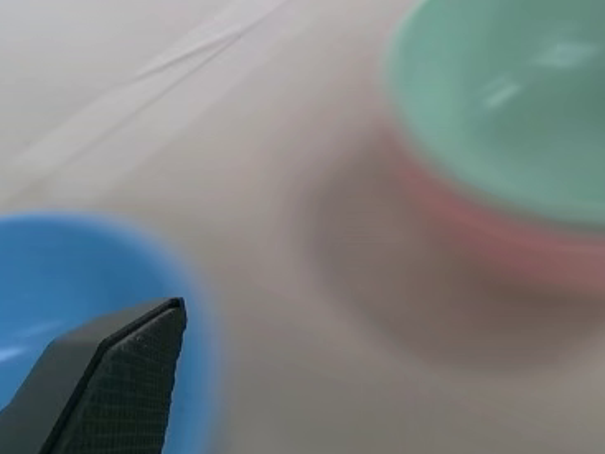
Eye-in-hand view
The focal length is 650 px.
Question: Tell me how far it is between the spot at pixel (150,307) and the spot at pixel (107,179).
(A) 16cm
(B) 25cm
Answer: B

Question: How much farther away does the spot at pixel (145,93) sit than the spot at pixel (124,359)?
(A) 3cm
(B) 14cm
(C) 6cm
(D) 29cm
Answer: D

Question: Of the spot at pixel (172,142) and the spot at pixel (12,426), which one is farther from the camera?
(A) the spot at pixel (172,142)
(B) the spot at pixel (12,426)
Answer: A

